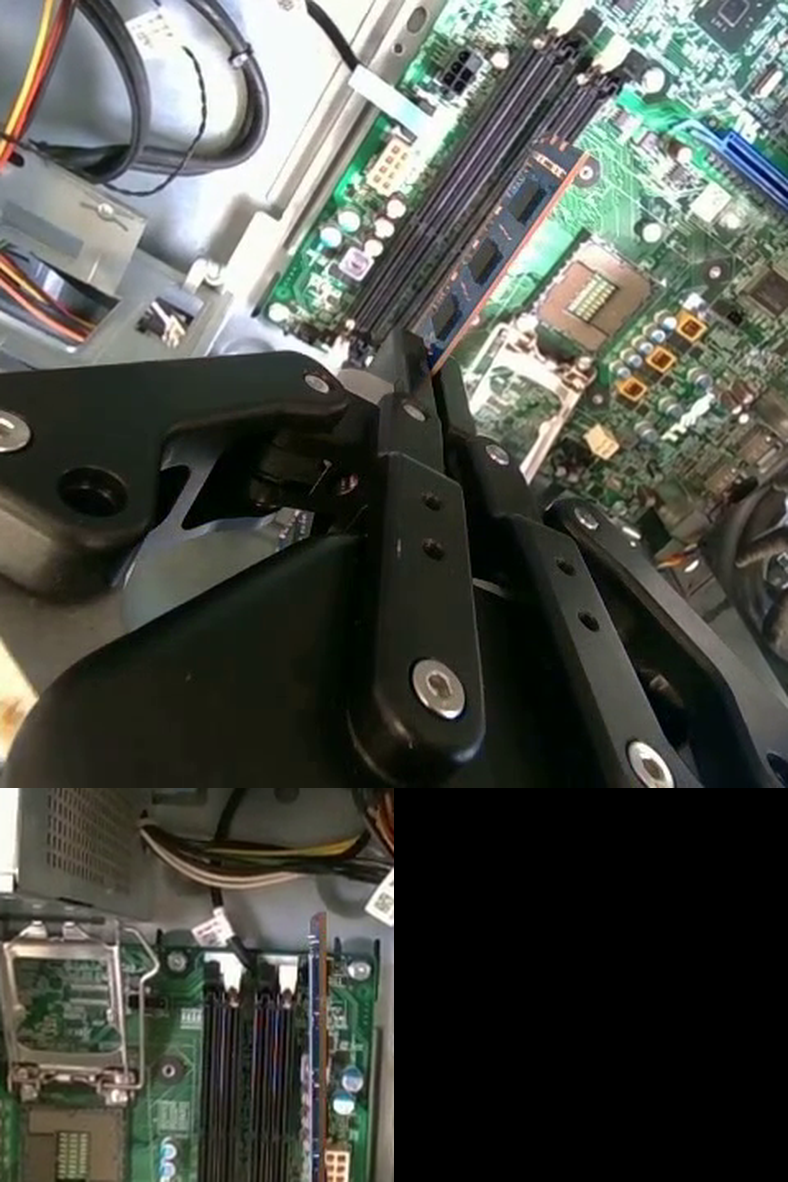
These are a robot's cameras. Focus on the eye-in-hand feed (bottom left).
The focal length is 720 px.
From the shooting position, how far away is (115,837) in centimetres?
23.4

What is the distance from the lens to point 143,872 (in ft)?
0.926

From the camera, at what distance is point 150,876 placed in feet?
0.967

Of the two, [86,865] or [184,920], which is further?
[184,920]

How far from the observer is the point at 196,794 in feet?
0.965

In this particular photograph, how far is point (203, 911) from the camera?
296mm

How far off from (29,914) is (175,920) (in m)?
0.062

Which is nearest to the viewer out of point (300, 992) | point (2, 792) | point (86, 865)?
point (2, 792)

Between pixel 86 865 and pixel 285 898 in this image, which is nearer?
pixel 86 865

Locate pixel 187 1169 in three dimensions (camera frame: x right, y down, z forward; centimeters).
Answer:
(-0.4, 7.5, 29.2)

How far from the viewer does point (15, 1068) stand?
0.956ft

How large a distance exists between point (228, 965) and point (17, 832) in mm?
135

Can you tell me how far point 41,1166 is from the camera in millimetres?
296

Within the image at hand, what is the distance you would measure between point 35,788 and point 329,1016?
16.3 centimetres

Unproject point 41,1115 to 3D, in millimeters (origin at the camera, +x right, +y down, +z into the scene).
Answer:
(-62, 52, 294)

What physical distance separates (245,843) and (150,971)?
0.064 meters

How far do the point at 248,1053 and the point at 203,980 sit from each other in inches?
1.40

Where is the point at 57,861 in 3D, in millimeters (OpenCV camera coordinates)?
(-32, -29, 174)

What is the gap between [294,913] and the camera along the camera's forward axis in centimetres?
29.3

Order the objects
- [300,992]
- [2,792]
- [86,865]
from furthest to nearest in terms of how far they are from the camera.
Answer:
1. [300,992]
2. [86,865]
3. [2,792]

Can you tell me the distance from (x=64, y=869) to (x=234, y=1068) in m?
0.129

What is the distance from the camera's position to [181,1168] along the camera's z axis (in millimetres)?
293

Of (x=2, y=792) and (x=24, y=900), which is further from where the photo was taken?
(x=24, y=900)
